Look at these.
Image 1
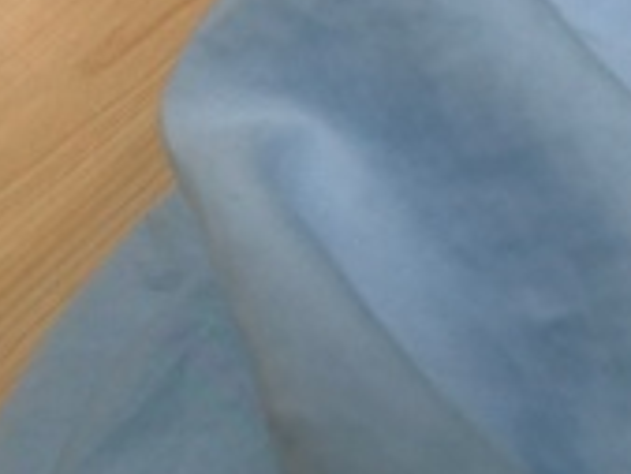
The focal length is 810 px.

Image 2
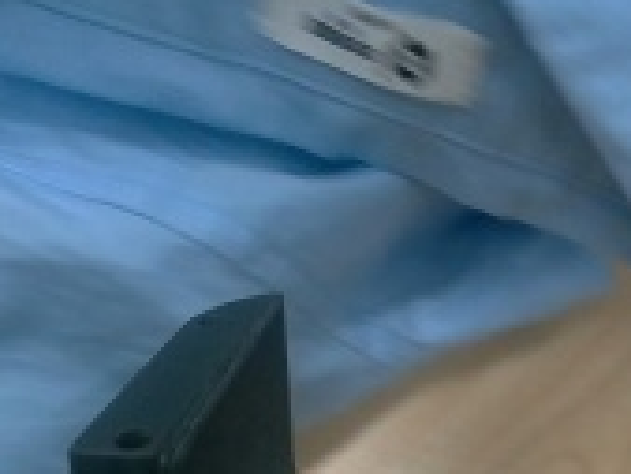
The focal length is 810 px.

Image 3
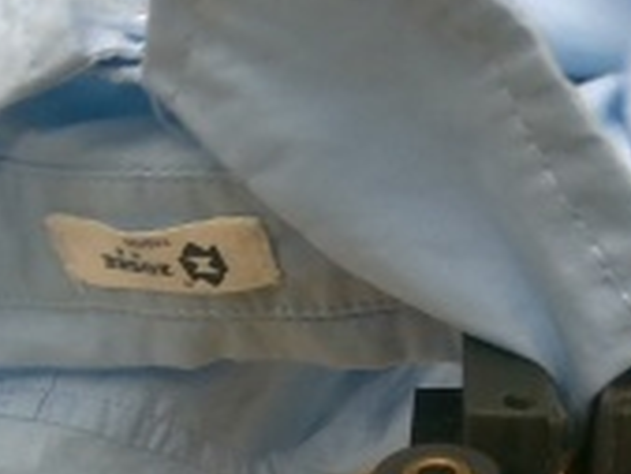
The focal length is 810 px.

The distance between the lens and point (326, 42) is 90 millimeters.
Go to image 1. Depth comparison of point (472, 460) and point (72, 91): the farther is point (72, 91).
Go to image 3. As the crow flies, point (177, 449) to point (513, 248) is 99 millimeters.
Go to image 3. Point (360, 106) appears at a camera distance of 91 millimeters.
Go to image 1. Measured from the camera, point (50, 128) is 215 millimeters away.
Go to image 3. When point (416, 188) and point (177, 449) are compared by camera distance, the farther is point (177, 449).
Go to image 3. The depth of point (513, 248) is 88 millimeters.
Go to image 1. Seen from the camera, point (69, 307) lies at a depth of 187 millimeters.
